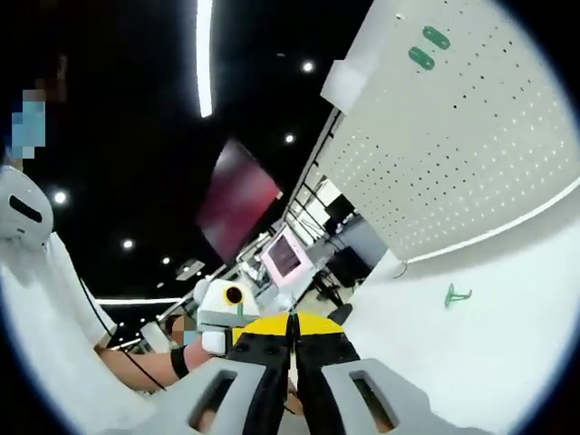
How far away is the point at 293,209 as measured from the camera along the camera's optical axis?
6.506 metres

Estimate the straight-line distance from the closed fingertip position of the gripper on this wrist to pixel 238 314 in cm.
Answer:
12.7

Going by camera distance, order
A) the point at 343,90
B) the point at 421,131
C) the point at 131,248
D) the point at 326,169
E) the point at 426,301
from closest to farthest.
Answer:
1. the point at 421,131
2. the point at 426,301
3. the point at 326,169
4. the point at 343,90
5. the point at 131,248

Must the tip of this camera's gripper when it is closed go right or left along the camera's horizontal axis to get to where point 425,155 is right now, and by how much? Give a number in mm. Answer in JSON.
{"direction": "right", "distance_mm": 225}

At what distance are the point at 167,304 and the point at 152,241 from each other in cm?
319.4

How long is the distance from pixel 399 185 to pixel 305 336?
0.376m

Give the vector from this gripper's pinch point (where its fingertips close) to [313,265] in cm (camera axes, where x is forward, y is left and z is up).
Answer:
(65.5, -7.2, -11.8)

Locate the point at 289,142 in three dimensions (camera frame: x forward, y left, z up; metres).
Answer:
(3.819, 0.075, 1.736)

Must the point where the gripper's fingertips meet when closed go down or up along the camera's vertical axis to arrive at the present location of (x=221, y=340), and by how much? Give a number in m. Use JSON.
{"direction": "down", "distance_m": 0.043}

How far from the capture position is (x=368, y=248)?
229.1 centimetres

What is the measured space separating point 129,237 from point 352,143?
3813mm

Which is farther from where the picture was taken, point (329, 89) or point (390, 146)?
point (329, 89)

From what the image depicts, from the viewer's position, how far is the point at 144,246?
118.21 inches

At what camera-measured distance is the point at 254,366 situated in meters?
0.053

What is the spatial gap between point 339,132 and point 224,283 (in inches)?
14.86

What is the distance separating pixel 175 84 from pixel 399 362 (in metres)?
2.374

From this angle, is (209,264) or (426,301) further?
(209,264)

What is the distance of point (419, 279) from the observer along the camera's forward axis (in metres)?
0.353

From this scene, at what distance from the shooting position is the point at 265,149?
11.592ft

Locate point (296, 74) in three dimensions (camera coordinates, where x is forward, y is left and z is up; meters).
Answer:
(2.295, -0.057, 2.310)

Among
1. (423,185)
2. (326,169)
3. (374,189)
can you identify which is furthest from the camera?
(326,169)

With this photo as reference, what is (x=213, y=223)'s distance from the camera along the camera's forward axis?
94.4 centimetres

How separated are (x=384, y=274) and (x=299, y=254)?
0.389 meters

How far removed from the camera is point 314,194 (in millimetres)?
5462

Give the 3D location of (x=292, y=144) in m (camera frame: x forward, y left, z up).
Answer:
(3.911, 0.018, 1.732)

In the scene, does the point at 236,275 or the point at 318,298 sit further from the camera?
the point at 236,275

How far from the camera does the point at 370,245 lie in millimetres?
2239
